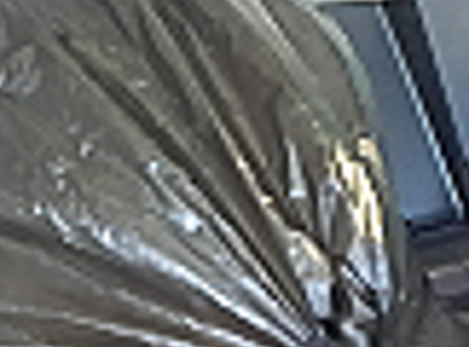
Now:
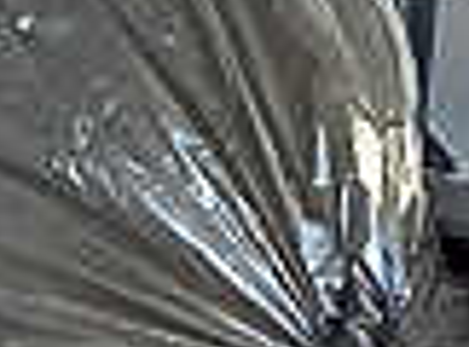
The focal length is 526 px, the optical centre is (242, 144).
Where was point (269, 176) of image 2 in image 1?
moved
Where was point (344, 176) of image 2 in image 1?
moved
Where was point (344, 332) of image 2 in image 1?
moved
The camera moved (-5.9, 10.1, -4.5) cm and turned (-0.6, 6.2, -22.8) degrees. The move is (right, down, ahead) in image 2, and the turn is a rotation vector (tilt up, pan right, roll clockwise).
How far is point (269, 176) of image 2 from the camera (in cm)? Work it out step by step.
Match in image 1: it moved, so can't triangulate
Depth by eye ≈ 12.8 cm
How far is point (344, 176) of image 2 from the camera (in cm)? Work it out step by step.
Match in image 1: it moved, so can't triangulate
Depth by eye ≈ 13.1 cm
